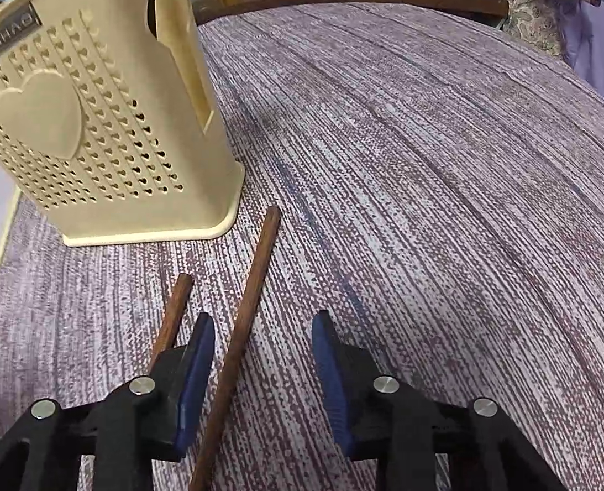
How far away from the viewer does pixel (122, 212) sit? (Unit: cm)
16.9 cm
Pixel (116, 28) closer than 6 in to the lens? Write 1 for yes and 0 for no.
1
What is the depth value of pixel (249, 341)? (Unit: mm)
142 mm
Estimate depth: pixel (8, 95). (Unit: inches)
3.8 in
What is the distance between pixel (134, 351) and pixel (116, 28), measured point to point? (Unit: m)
0.141 m
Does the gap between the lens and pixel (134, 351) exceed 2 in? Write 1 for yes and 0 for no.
1
